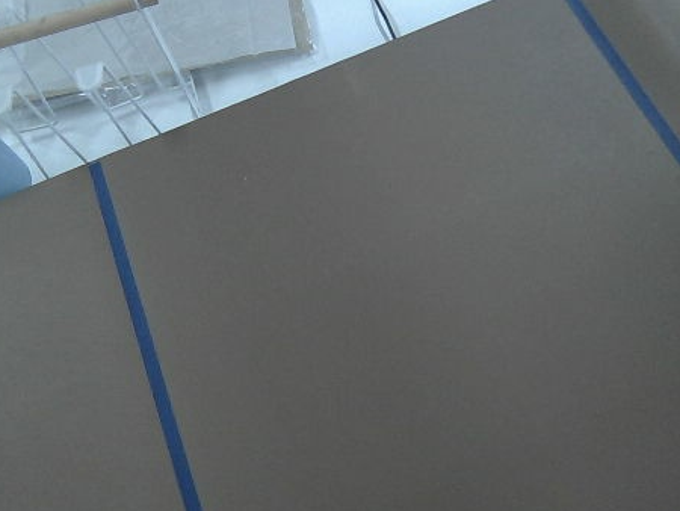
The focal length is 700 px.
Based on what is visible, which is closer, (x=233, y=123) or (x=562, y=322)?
(x=562, y=322)

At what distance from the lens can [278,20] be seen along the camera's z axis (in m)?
0.703

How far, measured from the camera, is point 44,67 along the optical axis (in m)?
0.695

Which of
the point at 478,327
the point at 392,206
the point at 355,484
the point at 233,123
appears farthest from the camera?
the point at 233,123

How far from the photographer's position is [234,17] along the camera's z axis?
2.329 ft

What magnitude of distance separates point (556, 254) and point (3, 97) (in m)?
0.532

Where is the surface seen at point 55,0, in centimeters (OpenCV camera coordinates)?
(-30.3, -27.1, 74.4)

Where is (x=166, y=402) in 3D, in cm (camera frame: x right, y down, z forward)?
(-11.8, 10.0, 48.0)

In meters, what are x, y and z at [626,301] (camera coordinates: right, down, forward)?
(0.193, 0.031, 0.473)

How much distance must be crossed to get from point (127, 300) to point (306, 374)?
0.468ft

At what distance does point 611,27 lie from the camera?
0.550 m

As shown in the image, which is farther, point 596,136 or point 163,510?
point 596,136

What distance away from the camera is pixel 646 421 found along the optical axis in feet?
1.460

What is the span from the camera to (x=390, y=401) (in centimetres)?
46.6

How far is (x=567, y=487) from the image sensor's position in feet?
1.429

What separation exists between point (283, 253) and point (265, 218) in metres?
0.032

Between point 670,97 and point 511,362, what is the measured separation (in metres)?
0.239

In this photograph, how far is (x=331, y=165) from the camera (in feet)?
1.747

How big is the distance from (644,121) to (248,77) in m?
0.369

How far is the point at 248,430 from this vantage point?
468mm

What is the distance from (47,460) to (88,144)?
0.319 meters

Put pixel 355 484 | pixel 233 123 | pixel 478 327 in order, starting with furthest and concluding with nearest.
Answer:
pixel 233 123 > pixel 478 327 > pixel 355 484

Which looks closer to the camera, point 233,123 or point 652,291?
point 652,291
